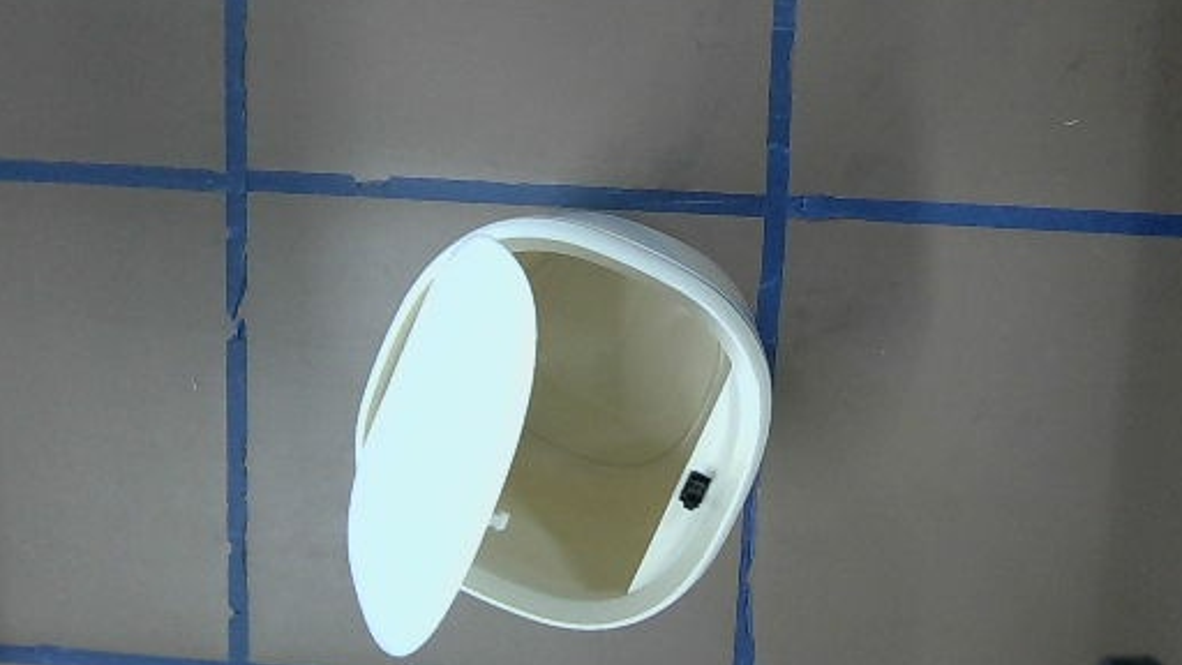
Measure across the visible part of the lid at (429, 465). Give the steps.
Physical size: about 12.1 cm
Edges: (381, 646), (490, 238)
Size in the image = sqrt((490 - 381)^2 + (646 - 238)^2) = 422 px
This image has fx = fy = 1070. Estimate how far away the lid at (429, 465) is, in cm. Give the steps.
Distance from the camera = focal length * physical size / size in the image = 1070 * 12.1 / 422 = 30.7 cm
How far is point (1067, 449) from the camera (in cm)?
48.2
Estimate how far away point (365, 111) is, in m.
0.475
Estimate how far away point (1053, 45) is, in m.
0.456
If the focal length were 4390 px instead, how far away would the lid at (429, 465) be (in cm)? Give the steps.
Distance from the camera = focal length * physical size / size in the image = 4390 * 12.1 / 422 = 125.9 cm
